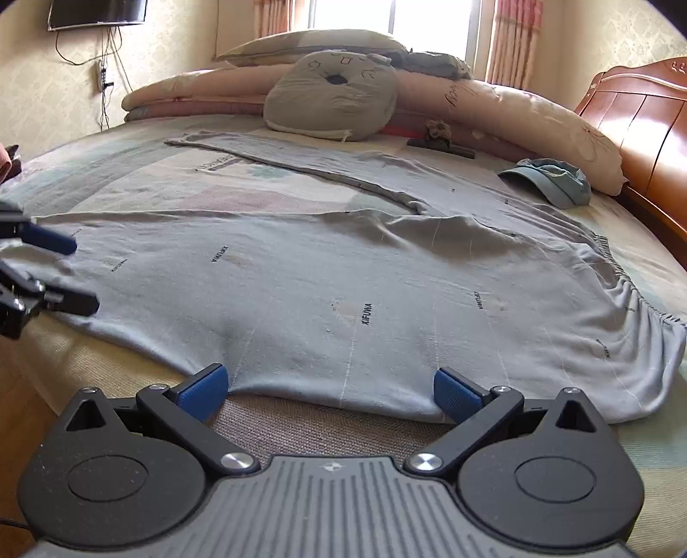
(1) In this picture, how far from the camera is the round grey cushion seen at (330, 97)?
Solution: Looks like 62.4 centimetres.
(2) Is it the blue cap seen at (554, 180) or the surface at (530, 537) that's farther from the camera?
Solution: The blue cap seen at (554, 180), by depth.
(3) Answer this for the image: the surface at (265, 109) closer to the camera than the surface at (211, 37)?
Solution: yep
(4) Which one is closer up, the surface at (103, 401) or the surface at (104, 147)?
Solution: That would be the surface at (103, 401).
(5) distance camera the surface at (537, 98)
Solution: Depth: 69.5 centimetres.
